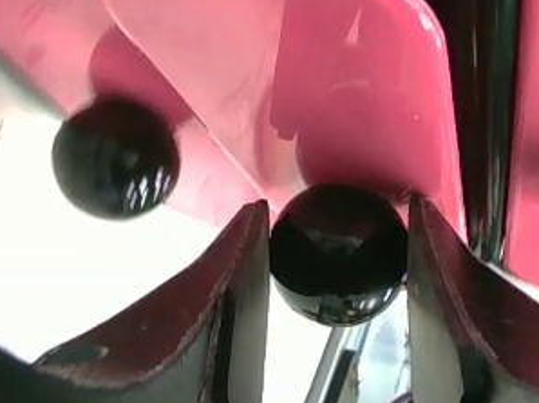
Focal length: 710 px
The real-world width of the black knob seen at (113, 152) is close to 3 centimetres.
